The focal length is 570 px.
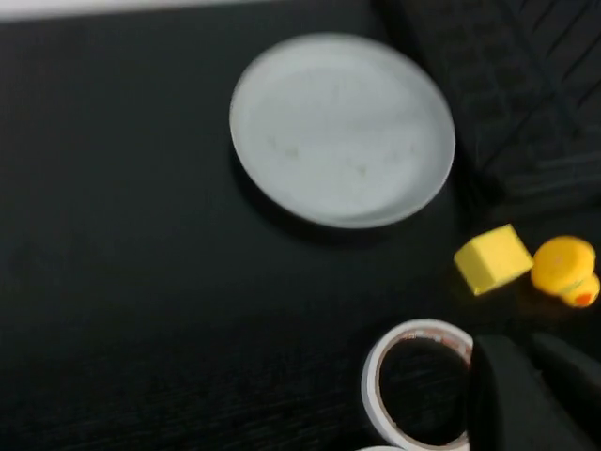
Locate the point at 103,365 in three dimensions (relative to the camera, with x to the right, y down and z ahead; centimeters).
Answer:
(-13.0, 9.0, 38.5)

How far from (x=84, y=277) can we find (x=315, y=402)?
0.188 m

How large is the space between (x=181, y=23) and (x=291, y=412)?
37.0cm

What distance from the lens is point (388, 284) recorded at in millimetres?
440

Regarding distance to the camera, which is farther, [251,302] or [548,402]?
[251,302]

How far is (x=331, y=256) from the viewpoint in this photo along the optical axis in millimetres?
445

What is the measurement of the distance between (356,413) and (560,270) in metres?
0.195

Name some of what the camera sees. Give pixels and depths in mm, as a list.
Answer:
- plate [342, 127]: 505 mm

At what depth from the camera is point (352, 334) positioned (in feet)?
1.370

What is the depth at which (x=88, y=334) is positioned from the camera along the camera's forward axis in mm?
394

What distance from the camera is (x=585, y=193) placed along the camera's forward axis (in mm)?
488

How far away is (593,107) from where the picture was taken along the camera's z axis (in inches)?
21.49

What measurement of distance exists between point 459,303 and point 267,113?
229mm

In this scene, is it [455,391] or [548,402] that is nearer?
[548,402]

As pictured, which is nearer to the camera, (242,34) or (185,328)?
(185,328)

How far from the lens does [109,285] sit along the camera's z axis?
412mm

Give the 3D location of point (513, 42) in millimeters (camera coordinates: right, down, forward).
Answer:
(216, -191, 571)

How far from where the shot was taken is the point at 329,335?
0.415 meters
